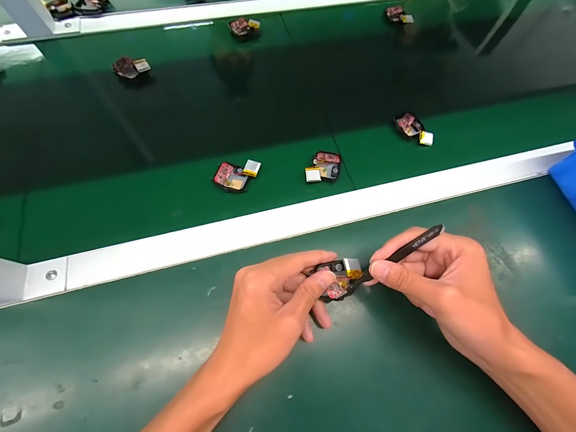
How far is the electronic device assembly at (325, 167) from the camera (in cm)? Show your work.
Edge pixels: (304, 169), (340, 169)
Actual span across the view ≈ 4.8 cm
Span in the image = 340 - 304 = 36 px
Focal length ≈ 260 px
Distance = focal length · actual span / span in the image = 260 · 4.8 / 36 = 34.7 cm
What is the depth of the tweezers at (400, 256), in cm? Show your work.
Edge pixels: (349, 288), (443, 226)
Actual span across the view ≈ 10.7 cm
Span in the image = √((443 - 349)² + (288 - 226)²) = 113 px
Distance = focal length · actual span / span in the image = 260 · 10.7 / 113 = 24.6 cm
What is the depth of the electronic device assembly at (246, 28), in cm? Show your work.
Edge pixels: (231, 32), (258, 20)
Actual span across the view ≈ 5.4 cm
Span in the image = √((258 - 231)² + (32 - 20)²) = 30 px
Distance = focal length · actual span / span in the image = 260 · 5.4 / 30 = 46.8 cm
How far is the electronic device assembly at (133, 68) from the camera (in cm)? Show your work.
Edge pixels: (111, 65), (150, 70)
Actual span across the view ≈ 6.1 cm
Span in the image = √((150 - 111)² + (70 - 65)²) = 39 px
Distance = focal length · actual span / span in the image = 260 · 6.1 / 39 = 40.7 cm
